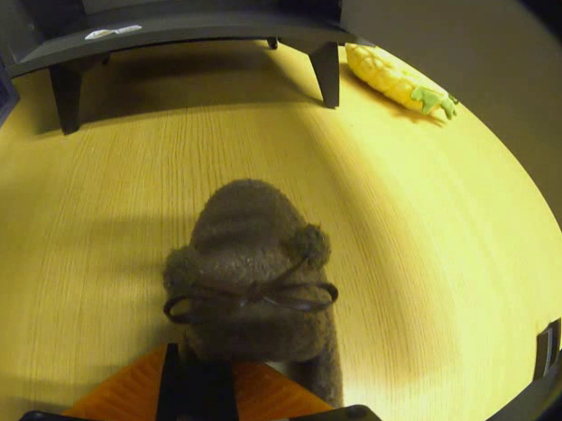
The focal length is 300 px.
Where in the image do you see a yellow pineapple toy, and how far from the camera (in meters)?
(398, 78), 0.357 meters

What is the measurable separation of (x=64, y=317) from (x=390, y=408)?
27.2 cm

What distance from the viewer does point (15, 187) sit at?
0.228m

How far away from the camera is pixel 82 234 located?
0.214 m

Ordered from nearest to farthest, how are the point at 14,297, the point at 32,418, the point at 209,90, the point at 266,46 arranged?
the point at 32,418, the point at 14,297, the point at 209,90, the point at 266,46

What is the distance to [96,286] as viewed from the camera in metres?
0.190

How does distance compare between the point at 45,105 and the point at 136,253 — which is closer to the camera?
the point at 136,253

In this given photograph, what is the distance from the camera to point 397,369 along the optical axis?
0.191 metres

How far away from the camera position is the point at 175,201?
253 millimetres

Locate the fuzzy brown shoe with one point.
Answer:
[254,269]

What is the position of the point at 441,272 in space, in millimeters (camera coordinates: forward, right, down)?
(251, 161, 63)

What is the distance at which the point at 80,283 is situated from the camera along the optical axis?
0.615ft

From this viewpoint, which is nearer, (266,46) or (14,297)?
(14,297)

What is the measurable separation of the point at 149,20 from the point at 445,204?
0.400 metres

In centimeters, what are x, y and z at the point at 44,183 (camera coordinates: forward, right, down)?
(24.0, -24.6, -3.8)

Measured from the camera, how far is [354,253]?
0.817ft

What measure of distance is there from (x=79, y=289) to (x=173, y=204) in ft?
0.392

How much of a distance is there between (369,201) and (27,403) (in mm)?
365

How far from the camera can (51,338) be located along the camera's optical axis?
0.152m

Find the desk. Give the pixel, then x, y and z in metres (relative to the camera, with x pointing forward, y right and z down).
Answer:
(17, 251), at (0.187, -0.234, 0.042)
